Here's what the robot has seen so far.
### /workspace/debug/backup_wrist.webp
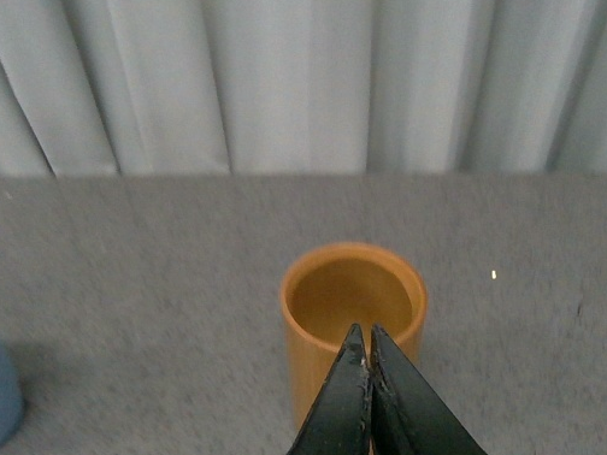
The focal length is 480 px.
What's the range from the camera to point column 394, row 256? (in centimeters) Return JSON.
{"value_cm": 29.0}

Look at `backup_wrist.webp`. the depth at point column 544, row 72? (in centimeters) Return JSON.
{"value_cm": 52.7}

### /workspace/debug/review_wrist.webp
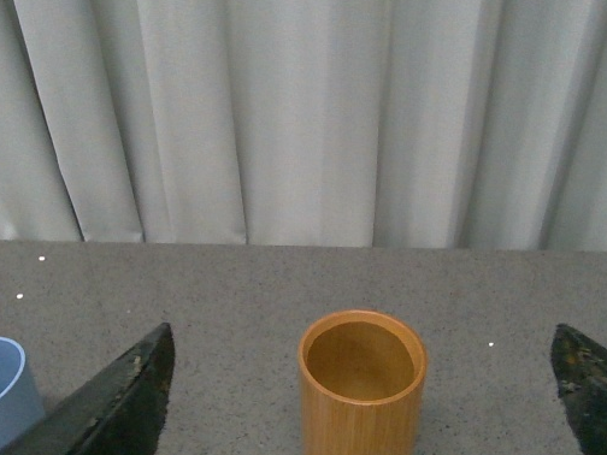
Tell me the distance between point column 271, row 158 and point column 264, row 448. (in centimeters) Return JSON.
{"value_cm": 34.6}

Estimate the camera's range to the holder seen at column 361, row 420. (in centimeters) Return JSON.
{"value_cm": 28.2}

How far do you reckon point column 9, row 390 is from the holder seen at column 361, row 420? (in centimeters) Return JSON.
{"value_cm": 23.4}

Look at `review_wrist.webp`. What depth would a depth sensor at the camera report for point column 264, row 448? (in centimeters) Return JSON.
{"value_cm": 38.8}

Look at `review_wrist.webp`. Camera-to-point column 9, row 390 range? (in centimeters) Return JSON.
{"value_cm": 32.0}

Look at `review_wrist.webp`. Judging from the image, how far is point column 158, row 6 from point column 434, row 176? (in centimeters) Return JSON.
{"value_cm": 37.2}

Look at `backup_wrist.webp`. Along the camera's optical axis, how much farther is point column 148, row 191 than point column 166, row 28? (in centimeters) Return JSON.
{"value_cm": 8.9}

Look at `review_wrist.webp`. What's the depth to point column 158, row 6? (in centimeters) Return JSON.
{"value_cm": 49.0}

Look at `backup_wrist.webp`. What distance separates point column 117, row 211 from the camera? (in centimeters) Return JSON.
{"value_cm": 54.5}

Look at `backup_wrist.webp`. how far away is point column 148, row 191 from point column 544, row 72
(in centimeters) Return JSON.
{"value_cm": 47.4}

